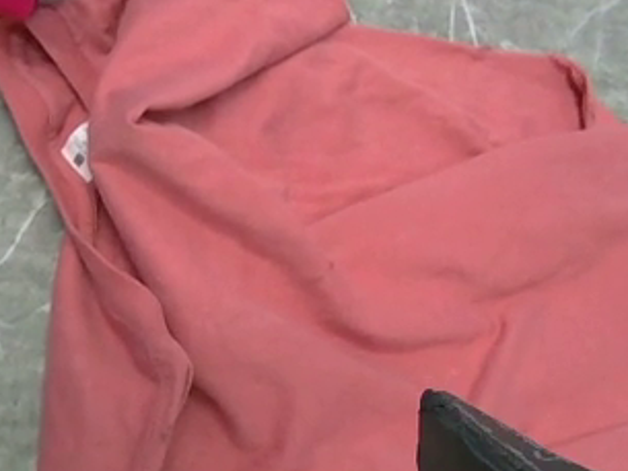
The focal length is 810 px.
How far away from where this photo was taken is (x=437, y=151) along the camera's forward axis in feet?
1.698

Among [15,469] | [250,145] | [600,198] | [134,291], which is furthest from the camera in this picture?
[600,198]

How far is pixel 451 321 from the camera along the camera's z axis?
1.515 feet

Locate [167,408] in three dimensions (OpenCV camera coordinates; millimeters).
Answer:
(-63, 74, 338)

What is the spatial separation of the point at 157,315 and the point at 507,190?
0.870ft

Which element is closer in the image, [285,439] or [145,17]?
[285,439]

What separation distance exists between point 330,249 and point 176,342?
0.404 ft

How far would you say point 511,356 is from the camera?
473 millimetres

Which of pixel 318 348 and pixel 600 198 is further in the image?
pixel 600 198

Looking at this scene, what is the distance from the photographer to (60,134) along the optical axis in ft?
1.269

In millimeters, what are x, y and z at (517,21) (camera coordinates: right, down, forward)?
(143, -151, 612)

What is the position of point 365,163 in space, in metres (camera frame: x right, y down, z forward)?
(0.029, -0.041, 0.483)

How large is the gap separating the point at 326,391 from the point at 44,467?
0.472ft

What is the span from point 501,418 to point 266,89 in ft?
0.740

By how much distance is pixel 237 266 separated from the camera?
0.401 m

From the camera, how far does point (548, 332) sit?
0.495 m

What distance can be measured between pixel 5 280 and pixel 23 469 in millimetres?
87

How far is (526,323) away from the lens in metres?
0.489

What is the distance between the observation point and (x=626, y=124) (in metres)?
0.616

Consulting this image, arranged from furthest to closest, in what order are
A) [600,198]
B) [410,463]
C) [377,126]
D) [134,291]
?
[600,198] → [377,126] → [410,463] → [134,291]

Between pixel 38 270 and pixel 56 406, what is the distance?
6.6 cm

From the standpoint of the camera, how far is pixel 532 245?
0.516 meters

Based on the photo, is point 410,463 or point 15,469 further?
point 410,463
